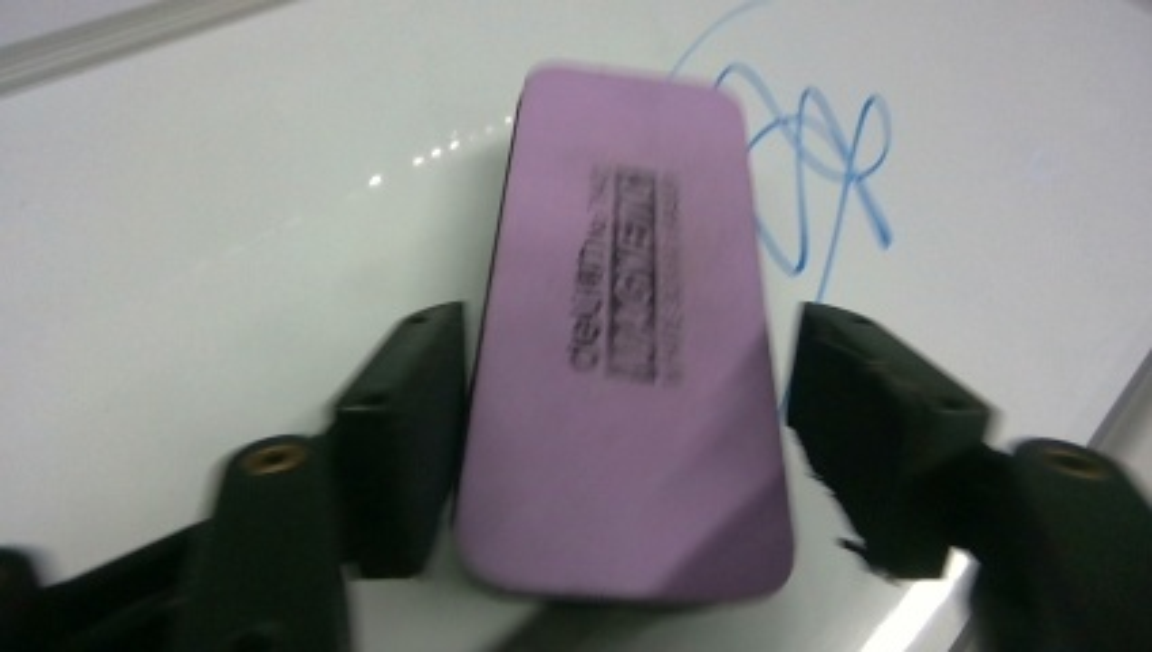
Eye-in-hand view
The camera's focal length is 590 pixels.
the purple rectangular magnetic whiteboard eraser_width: 4.4 cm.
